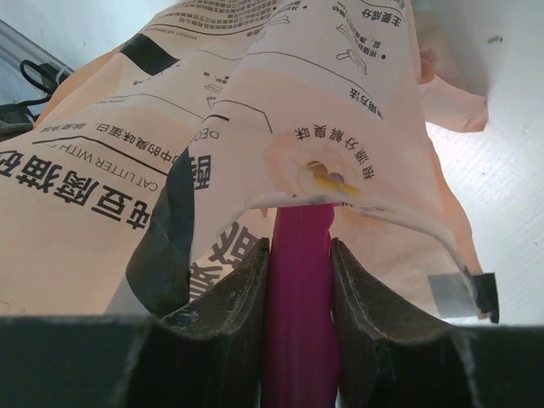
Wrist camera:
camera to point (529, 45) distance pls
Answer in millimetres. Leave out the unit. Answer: 193
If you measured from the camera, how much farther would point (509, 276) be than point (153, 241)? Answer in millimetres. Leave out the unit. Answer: 160
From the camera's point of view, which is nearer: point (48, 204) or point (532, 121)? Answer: point (48, 204)
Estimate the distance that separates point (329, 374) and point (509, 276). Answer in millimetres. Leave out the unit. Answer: 250
